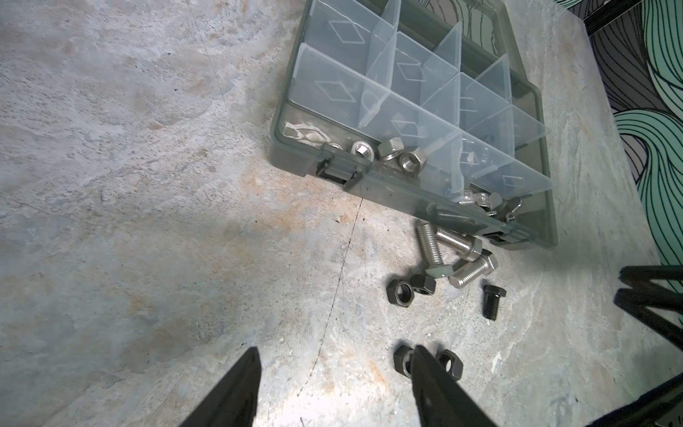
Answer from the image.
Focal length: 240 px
- If a horizontal line sweeps up the photo from its bottom edge, which would it touch first, the silver screw seen at (485,264) or the small black nut seen at (446,358)?
= the small black nut
- If the gripper moved sideways into the small black nut seen at (446,358), which side of the gripper, left or right, would trail behind the contact, as the camera sees it?
= left
- Turning the photo 90 degrees so its right edge becomes the bottom, would the black screw seen at (494,292) be below or above the gripper?
= below
